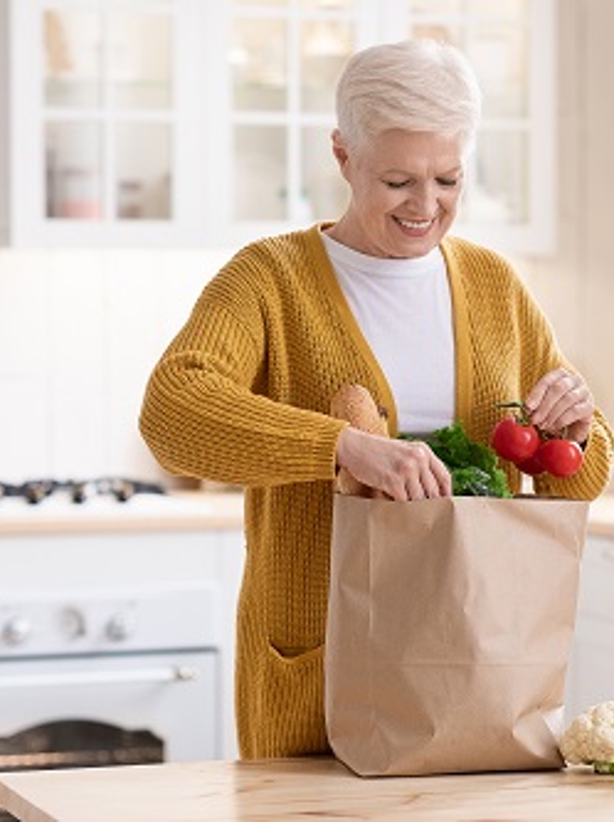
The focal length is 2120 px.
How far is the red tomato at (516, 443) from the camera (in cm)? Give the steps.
Edge pixels: (493, 431), (537, 450)
Actual span ≈ 5.1 cm
Span in pixels = √((537 - 493)² + (450 - 431)²) = 48 px
Depth = focal length · actual span / span in pixels = 2120 · 5.1 / 48 = 225.2 cm
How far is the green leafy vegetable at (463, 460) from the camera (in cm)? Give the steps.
Edge pixels: (455, 423), (497, 498)
Actual span ≈ 9.0 cm
Span in pixels = √((497 - 455)² + (498 - 423)²) = 86 px
Depth = focal length · actual span / span in pixels = 2120 · 9.0 / 86 = 221.9 cm
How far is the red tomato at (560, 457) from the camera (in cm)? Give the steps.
Edge pixels: (536, 457), (583, 457)
Actual span ≈ 5.0 cm
Span in pixels = 583 - 536 = 47 px
Depth = focal length · actual span / span in pixels = 2120 · 5.0 / 47 = 225.5 cm
